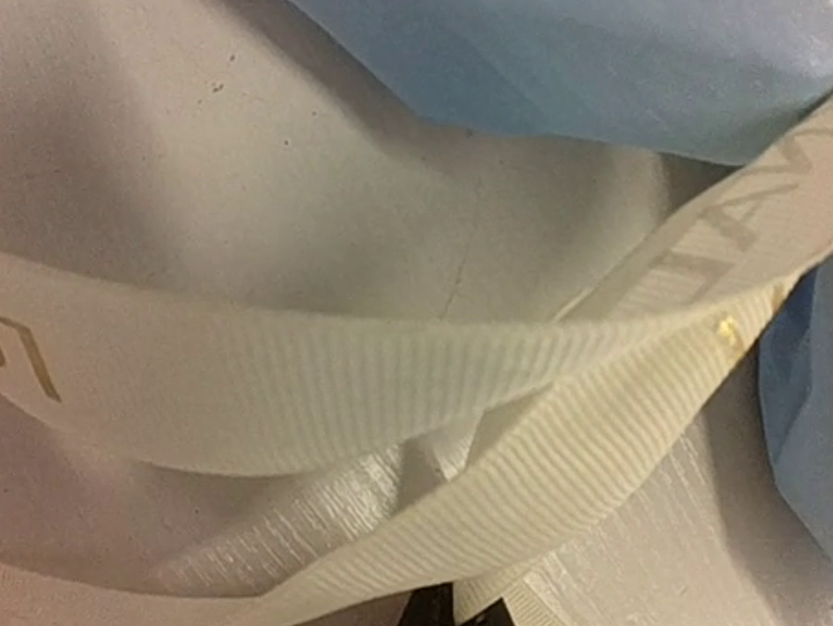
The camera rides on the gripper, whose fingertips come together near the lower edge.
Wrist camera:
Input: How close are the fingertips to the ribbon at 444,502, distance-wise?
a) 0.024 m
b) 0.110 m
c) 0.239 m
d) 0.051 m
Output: d) 0.051 m
